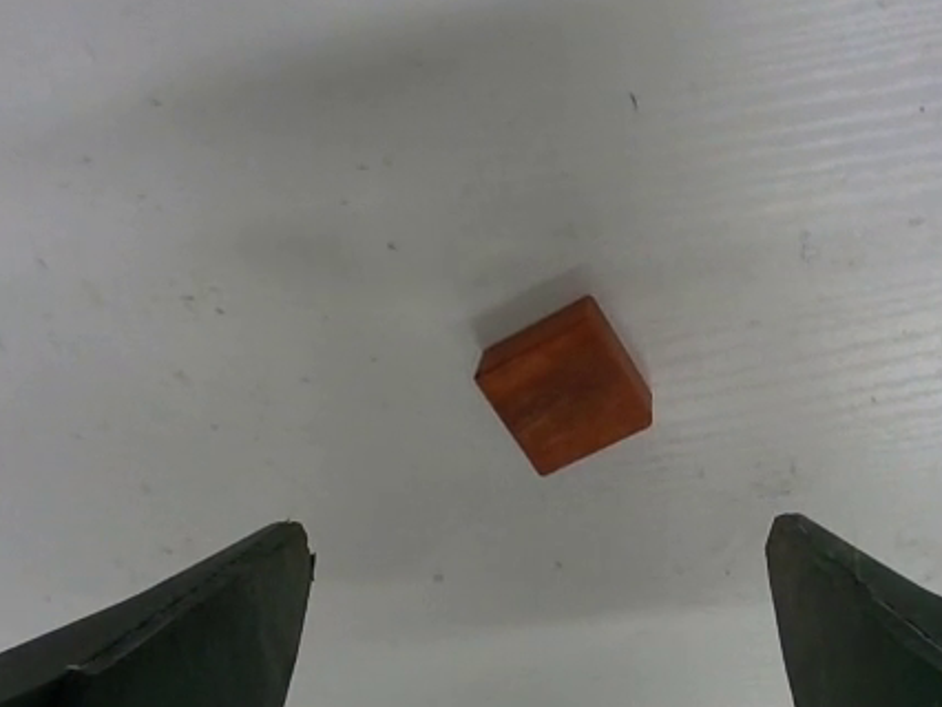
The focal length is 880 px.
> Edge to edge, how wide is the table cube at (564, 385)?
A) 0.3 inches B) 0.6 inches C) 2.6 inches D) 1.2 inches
D
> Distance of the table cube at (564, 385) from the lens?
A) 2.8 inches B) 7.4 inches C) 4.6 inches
B
